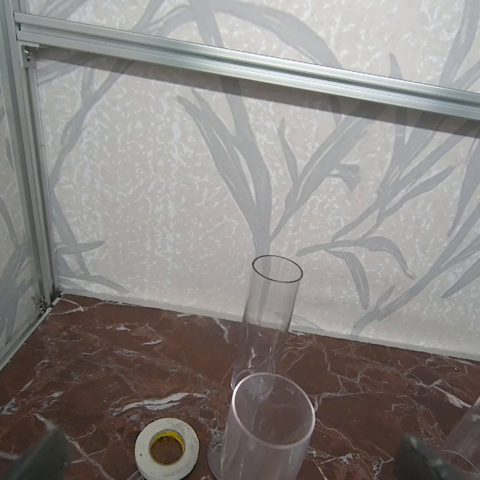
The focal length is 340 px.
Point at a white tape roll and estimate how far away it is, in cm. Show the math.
Position in the image: (164, 428)
Edges: (134, 450), (198, 450)
Span in the image = 198 - 134 = 64 px
Physical span ≈ 7.3 cm
Distance from the camera = focal length * physical span / span in the image = 340 * 7.3 / 64 = 38.8 cm
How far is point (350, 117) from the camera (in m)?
0.500
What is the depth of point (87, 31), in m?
0.445
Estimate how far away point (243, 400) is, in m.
0.227
